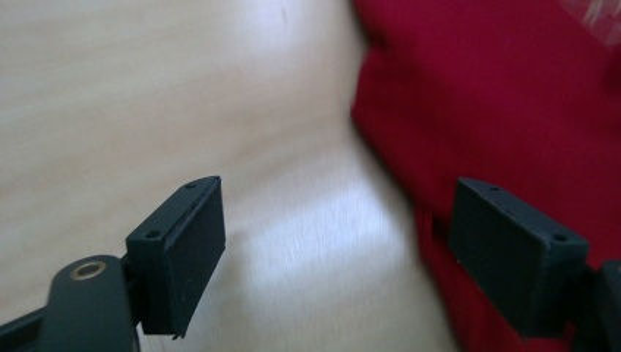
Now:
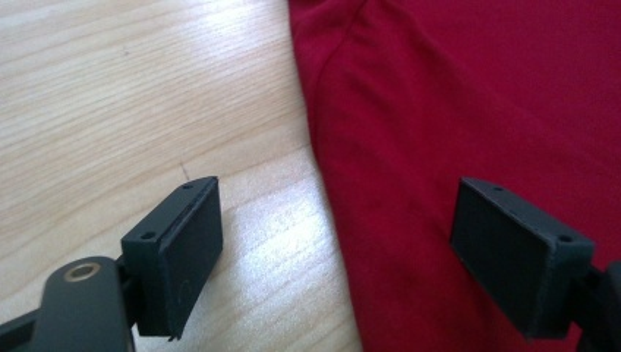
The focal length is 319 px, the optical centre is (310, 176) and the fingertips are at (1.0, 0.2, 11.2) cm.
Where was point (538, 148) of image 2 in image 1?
[602, 156]
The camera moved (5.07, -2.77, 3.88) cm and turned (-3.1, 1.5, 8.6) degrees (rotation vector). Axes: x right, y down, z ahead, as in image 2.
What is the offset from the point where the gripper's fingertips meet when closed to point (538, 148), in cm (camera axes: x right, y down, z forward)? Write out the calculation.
Same point in image 1: (602, 156)
Lens distortion: small
With the camera's turn undone = (602, 156) rotated by (3.1, -1.5, -8.6) degrees = (582, 97)
Parallax in y = 97 - 148 = -51 px
Pixels from centre = 97 - 176 = -79 px
Depth = (focal length * move down - pixels from centre * move ahead) / parallax = (319 * (-2.77) - (-79) * 3.88) / (-51) = (-883.63 - (-306.52)) / (-51) = -577.11 / (-51) = 11.3 cm
Right of the camera = (x - centre x) * depth / focal length = (538 - 310) * 11.3 / 319 = 8.1 cm
Down from the camera = (y - centre y) * depth / focal length = (148 - 176) * 11.3 / 319 = -1.0 cm
Offset = (right, down, depth) - fingertips = (8.1, -1.0, 11.3) - (1.0, 0.2, 11.2) = (7.1, -1.2, 0.1) cm
Between the fingers? no
